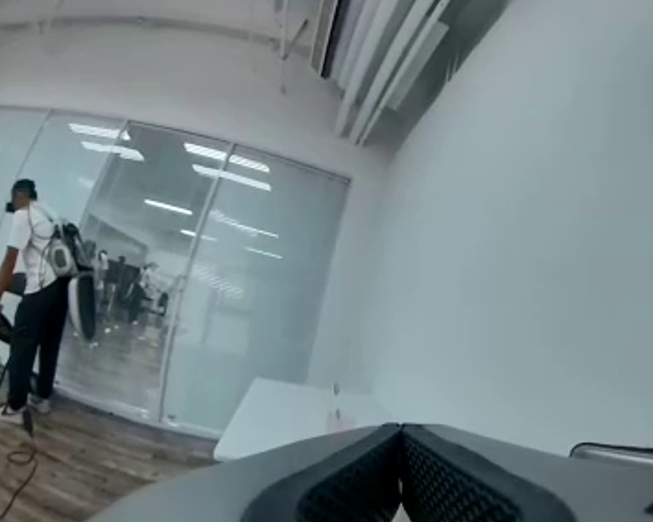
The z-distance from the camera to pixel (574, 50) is 0.52m.
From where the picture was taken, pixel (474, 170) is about 0.96m away.
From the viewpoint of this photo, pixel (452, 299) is 0.89m away.
